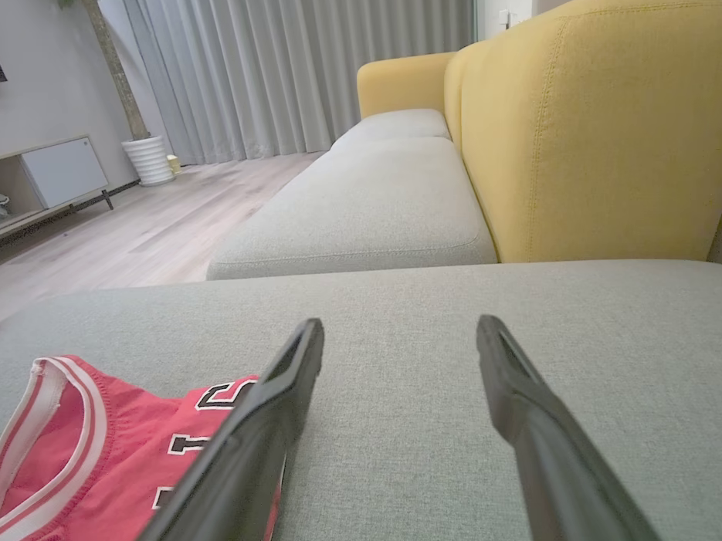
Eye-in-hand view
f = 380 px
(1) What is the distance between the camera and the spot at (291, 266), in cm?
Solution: 71.1
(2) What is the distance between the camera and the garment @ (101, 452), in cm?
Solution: 25.9
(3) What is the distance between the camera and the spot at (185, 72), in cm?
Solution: 379.9
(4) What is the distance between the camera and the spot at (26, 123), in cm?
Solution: 266.3
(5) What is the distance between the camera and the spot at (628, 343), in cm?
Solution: 31.0
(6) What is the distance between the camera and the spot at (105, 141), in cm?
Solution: 326.9
